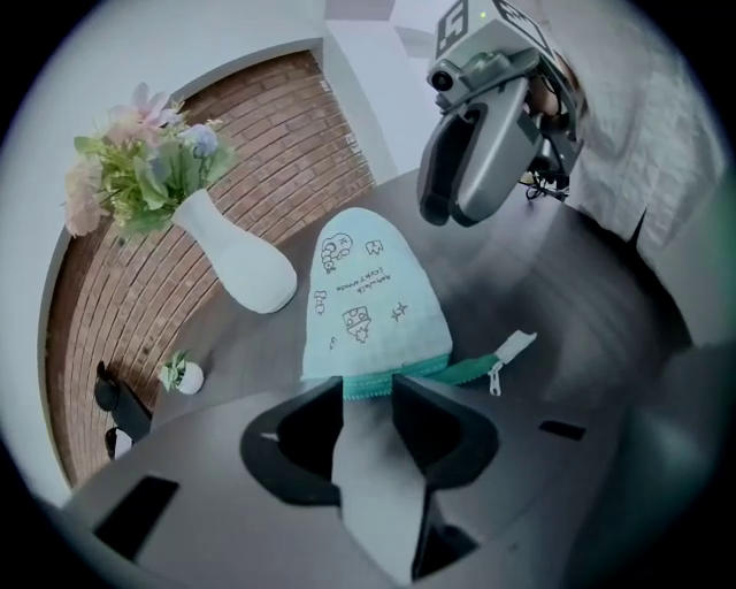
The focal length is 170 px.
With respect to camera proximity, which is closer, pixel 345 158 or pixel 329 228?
pixel 329 228

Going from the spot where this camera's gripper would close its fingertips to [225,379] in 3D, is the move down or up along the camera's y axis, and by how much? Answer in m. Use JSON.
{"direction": "down", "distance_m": 0.089}

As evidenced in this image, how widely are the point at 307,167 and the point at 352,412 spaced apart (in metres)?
0.917

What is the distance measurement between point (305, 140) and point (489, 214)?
909 millimetres

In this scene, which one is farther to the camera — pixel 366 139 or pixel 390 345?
pixel 366 139

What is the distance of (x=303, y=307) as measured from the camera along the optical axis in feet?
0.803

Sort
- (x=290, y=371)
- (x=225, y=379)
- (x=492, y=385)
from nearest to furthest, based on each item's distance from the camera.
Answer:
(x=492, y=385), (x=290, y=371), (x=225, y=379)

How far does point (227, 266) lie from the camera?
193 millimetres

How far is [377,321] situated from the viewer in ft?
0.428

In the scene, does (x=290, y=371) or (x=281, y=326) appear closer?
(x=290, y=371)

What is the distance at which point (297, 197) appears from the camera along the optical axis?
0.716 m

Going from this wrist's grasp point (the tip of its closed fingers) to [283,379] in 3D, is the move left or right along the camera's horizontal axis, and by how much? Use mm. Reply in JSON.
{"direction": "left", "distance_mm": 108}

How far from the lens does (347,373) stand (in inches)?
5.05

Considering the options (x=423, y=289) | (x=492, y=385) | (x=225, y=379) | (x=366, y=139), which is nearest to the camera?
(x=492, y=385)

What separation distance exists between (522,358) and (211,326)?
0.602 meters

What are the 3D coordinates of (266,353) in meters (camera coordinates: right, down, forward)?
(-0.145, 0.087, 0.217)

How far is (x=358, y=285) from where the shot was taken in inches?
6.01

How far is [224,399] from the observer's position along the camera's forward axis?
195 mm

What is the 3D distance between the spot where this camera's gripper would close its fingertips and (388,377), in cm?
1.3

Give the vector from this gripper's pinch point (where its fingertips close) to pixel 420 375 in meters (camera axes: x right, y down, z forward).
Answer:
(0.029, 0.007, 0.006)

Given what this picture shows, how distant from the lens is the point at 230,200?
55.0 cm

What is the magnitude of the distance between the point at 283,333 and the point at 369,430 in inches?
6.82

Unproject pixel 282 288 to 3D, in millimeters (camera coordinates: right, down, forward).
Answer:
(-133, -6, 251)

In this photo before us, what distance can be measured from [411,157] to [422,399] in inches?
41.37

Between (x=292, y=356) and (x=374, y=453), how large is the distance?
142 millimetres

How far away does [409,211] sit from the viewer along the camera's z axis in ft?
0.969

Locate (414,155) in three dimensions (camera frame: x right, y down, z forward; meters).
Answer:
(0.245, -0.730, 0.772)
